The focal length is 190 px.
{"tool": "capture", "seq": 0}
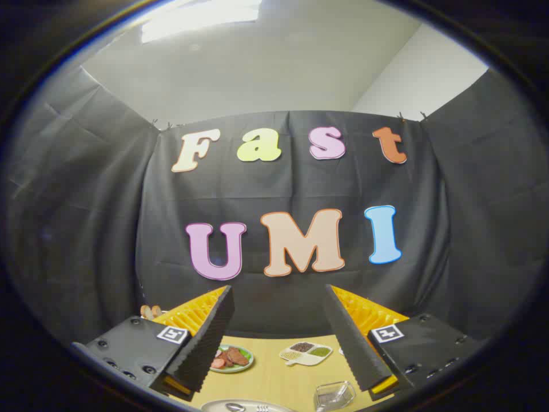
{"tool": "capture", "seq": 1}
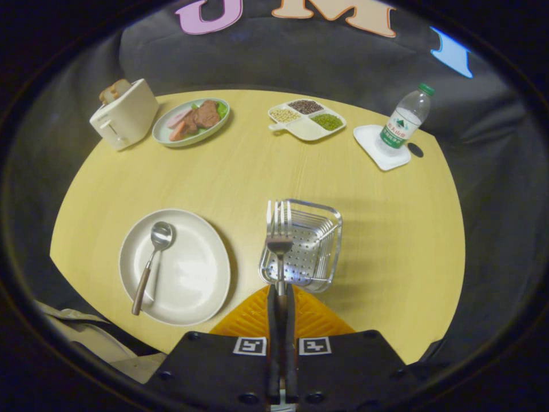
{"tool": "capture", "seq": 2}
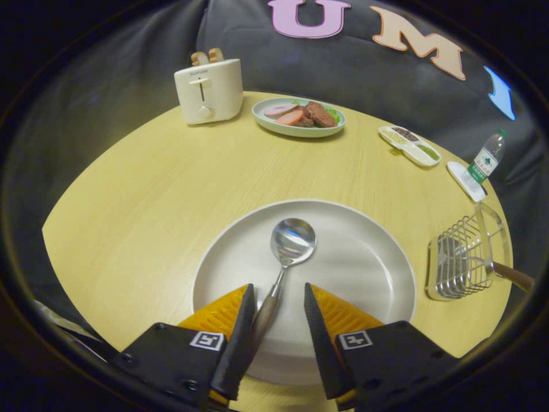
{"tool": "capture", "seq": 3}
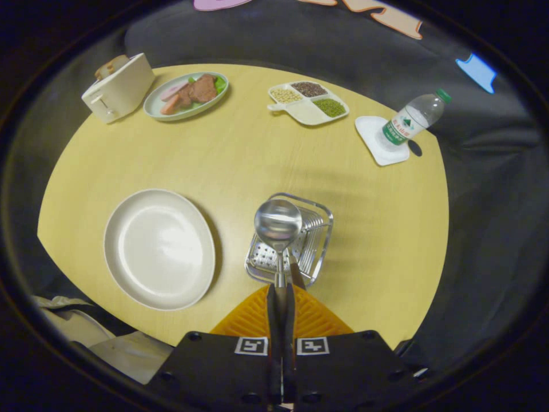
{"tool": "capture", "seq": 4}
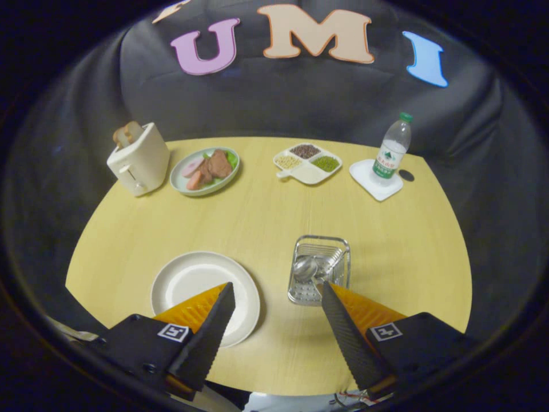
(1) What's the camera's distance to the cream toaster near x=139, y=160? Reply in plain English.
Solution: 0.393 m, roughly.
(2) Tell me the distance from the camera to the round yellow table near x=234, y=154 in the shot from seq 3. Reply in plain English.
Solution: About 0.327 m.
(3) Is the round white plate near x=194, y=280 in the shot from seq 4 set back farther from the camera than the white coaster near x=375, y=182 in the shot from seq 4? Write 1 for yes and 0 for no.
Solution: 0
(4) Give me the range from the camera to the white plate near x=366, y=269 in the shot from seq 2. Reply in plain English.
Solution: About 0.173 m.
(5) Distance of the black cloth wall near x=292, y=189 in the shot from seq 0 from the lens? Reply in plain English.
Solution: It's roughly 0.862 m from the lens.
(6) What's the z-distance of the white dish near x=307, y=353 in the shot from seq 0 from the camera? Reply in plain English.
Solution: It's about 0.454 m away.
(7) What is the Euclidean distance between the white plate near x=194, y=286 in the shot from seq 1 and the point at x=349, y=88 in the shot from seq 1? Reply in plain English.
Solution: They're about 0.713 m apart.
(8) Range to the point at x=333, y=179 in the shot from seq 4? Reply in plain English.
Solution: I'd say 0.462 m.
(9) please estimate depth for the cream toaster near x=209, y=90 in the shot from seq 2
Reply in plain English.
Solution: Maybe 0.297 m.
